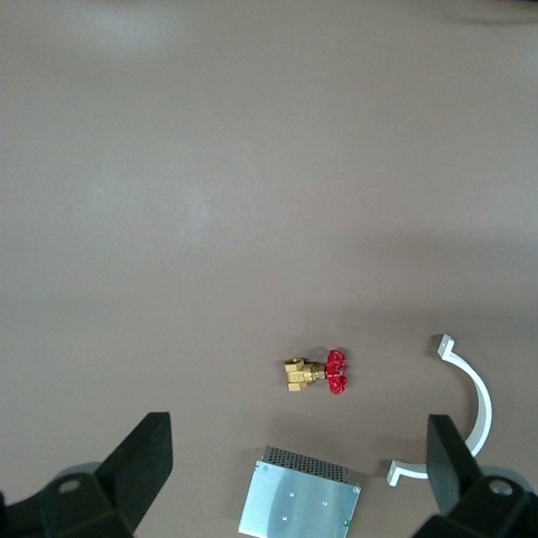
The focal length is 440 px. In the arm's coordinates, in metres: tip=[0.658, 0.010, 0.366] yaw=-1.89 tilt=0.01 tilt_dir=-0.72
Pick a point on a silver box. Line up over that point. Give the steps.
Silver box: at (302, 495)
Spot straight below the gripper: (317, 301)
Error right in the image ≈ -0.023 m
Error up in the image ≈ -0.233 m
Image right, in the arm's axes = (cos(yaw), sin(yaw)) = (cos(-1.89), sin(-1.89)) = (-0.314, -0.949)
Image up, in the arm's axes = (-sin(yaw), cos(yaw)) = (0.949, -0.314)
Move = error right × image right + error up × image up = -0.023 × (-0.314, -0.949) + (-0.233) × (0.949, -0.314) = (-0.214, 0.095) m
Goal = tip + move = (0.658, 0.010) + (-0.214, 0.095) = (0.444, 0.105) m
Distance to move = √((-0.214)² + 0.095²) = 0.234 m
Lined up already (within 0.02 m)? 0.234 ≥ 0.02, so no
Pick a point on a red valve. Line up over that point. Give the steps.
Red valve: at (336, 367)
Spot straight below the gripper: (317, 301)
Error right in the image ≈ 0.022 m
Error up in the image ≈ -0.072 m
Image right, in the arm's axes = (cos(yaw), sin(yaw)) = (cos(-1.89), sin(-1.89)) = (-0.314, -0.949)
Image up, in the arm's axes = (-sin(yaw), cos(yaw)) = (0.949, -0.314)
Move = error right × image right + error up × image up = 0.022 × (-0.314, -0.949) + (-0.072) × (0.949, -0.314) = (-0.075, 0.002) m
Goal = tip + move = (0.658, 0.010) + (-0.075, 0.002) = (0.583, 0.012) m
Distance to move = √((-0.075)² + 0.002²) = 0.075 m
Lined up already (within 0.02 m)? 0.075 ≥ 0.02, so no
